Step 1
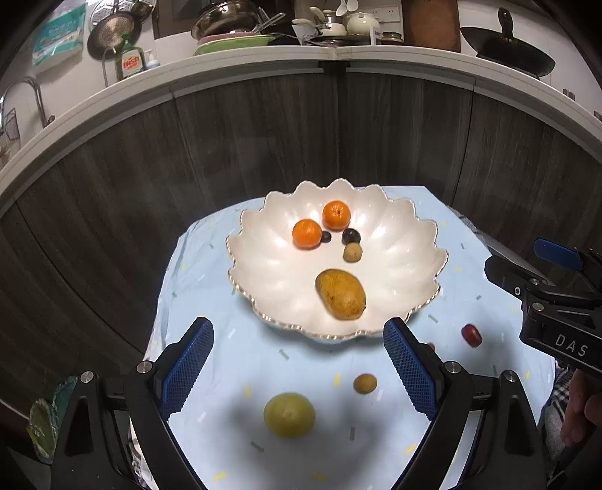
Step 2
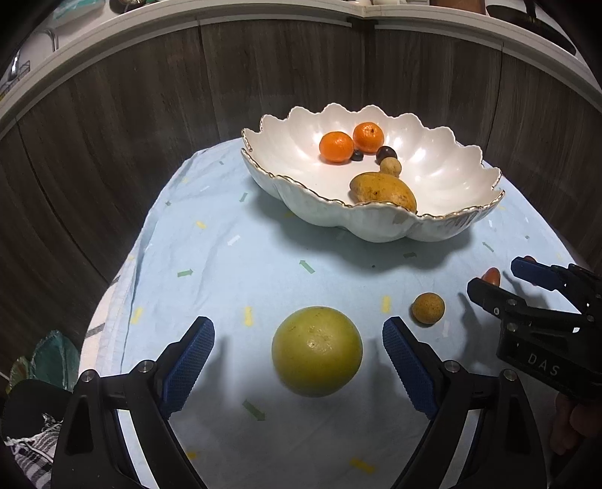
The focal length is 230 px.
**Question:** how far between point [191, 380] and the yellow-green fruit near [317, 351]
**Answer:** About 5.7 cm, straight-line.

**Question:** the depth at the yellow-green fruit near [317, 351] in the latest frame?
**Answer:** I'd estimate 9.5 cm.

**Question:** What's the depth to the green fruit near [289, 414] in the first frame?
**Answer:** It's 16.3 cm away.

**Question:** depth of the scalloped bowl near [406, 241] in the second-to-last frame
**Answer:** That's 32.3 cm.

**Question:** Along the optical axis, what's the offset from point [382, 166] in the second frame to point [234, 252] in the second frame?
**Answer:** That's about -5.6 cm.

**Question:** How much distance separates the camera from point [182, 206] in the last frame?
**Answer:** 23.9 cm.

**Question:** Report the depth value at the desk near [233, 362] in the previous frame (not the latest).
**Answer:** Estimated at 24.1 cm.

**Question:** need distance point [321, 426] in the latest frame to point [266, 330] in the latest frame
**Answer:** About 7.1 cm.

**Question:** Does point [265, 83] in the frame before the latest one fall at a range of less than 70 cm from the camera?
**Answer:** Yes.

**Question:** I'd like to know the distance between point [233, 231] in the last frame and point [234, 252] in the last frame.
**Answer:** Straight line: 2.8 cm.

